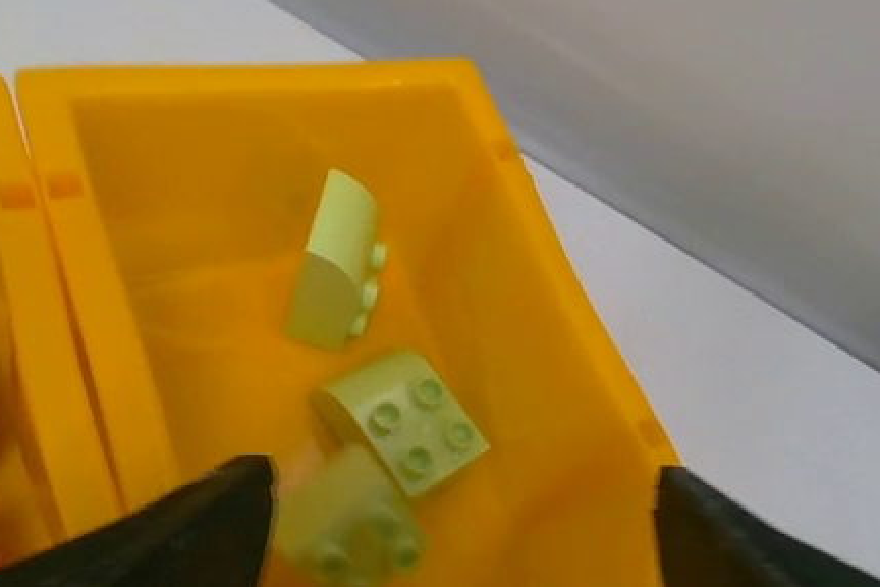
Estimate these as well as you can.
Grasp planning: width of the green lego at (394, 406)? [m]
0.04 meters

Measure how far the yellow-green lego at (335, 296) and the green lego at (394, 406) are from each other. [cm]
4 centimeters

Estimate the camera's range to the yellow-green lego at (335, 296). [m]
0.23 meters

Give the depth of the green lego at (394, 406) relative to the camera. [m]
0.24 meters

